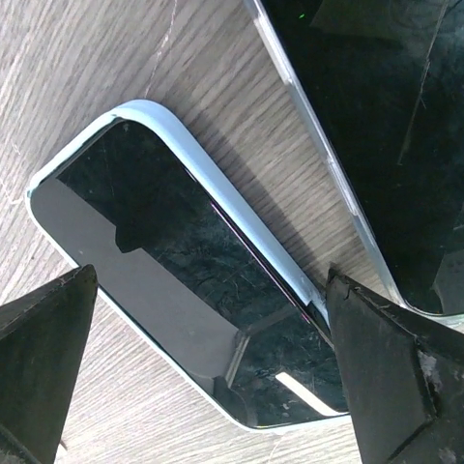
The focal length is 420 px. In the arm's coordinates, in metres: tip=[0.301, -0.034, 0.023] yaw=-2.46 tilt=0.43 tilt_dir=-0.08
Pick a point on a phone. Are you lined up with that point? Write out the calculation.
Phone: pixel (141, 213)
Where the gripper would land: (212, 273)
Offset right in the picture ~ -0.026 m
Offset up in the picture ~ 0.021 m
Picture right, in the arm's axes = (cos(yaw), sin(yaw)) = (cos(-2.46), sin(-2.46)) = (-0.777, -0.630)
Picture up, in the arm's axes = (-sin(yaw), cos(yaw)) = (0.630, -0.777)
Move = offset right * picture right + offset up * picture up = -0.026 * (-0.777, -0.630) + 0.021 * (0.630, -0.777) = (0.033, 0.000) m
Goal = tip + move = (0.301, -0.034) + (0.033, 0.000) = (0.334, -0.034) m
Length of the move = sqrt(0.033**2 + 0.000**2) = 0.033 m
Lined up (within 0.02 m)? 0.033 >= 0.02, so no
